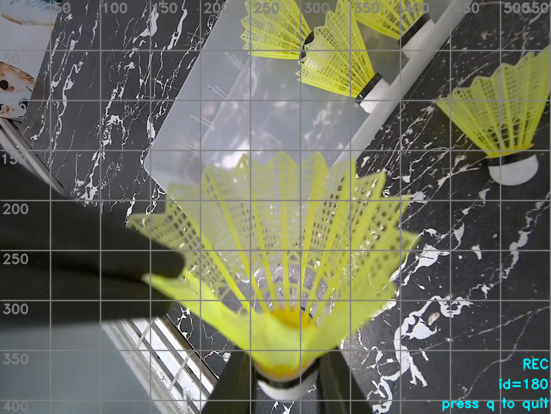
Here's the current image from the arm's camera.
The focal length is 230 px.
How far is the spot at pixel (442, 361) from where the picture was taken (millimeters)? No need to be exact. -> 189
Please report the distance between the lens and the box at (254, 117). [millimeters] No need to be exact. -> 268
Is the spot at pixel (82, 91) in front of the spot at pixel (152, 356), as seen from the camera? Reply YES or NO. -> NO.
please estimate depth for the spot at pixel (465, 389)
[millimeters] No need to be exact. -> 182
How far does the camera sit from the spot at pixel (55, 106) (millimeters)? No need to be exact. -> 441
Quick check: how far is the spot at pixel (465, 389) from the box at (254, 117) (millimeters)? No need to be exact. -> 311
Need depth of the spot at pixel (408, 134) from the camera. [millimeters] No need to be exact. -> 204
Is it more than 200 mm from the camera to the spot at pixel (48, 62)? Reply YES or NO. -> YES.
